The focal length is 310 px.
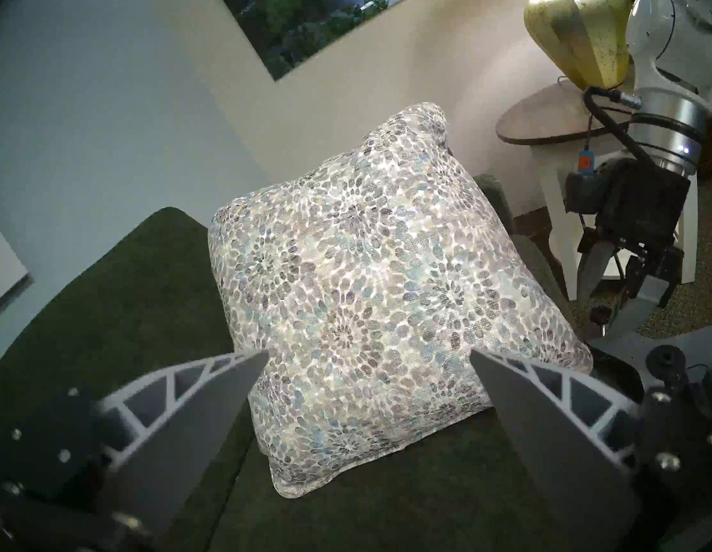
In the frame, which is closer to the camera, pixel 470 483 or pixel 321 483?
pixel 470 483

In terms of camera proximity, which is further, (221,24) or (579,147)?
(221,24)

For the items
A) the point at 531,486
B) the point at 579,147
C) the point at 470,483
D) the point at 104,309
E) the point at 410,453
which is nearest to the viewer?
the point at 531,486

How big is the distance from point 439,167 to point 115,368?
57.3 centimetres

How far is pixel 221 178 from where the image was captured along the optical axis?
4.526ft

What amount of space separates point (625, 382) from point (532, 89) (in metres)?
1.194

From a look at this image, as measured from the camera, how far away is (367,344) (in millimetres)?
328

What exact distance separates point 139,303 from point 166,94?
1138 mm

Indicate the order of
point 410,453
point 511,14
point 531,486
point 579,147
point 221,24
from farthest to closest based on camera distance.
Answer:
point 221,24
point 511,14
point 579,147
point 410,453
point 531,486

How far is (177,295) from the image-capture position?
59.7cm

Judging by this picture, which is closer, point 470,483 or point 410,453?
point 470,483

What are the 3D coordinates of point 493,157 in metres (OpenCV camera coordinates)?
(0.656, -0.564, 1.407)

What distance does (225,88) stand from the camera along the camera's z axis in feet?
4.686

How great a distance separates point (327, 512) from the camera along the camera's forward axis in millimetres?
368

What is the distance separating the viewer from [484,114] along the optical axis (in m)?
1.297

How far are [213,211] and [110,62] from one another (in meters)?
0.725

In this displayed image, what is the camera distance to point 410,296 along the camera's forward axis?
1.075 feet

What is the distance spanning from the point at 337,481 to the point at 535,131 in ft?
2.918

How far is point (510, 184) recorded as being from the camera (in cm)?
146.8

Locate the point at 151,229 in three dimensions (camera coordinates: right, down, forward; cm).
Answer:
(-46.4, -10.4, 66.8)

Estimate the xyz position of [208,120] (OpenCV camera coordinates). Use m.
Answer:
(-0.708, -0.740, 1.398)

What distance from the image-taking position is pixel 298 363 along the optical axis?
34.1 cm

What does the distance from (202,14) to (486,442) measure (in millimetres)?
1879
